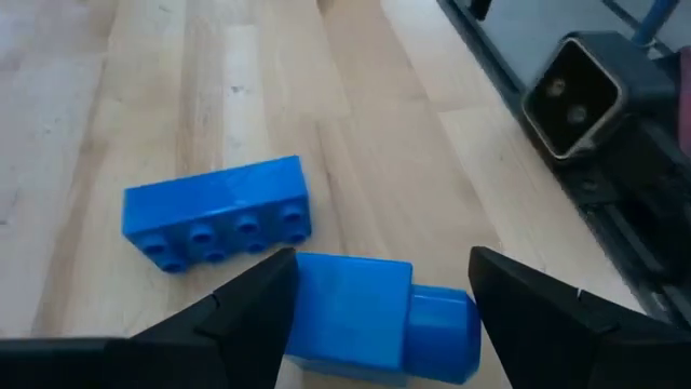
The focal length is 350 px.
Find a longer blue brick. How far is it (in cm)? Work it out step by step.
Location: (217, 211)
Endpoints: (124, 236), (308, 199)
Size in the image = √((308 - 124)² + (236 - 199)²) = 188 px
Actual size ≈ 6.1 cm
Depth = focal length · actual size / size in the image = 350 · 6.1 / 188 = 11.4 cm
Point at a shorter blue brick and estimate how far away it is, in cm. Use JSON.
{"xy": [362, 317], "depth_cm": 9.7}
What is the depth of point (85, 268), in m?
0.132
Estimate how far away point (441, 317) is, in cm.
9.4
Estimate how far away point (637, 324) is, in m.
0.060
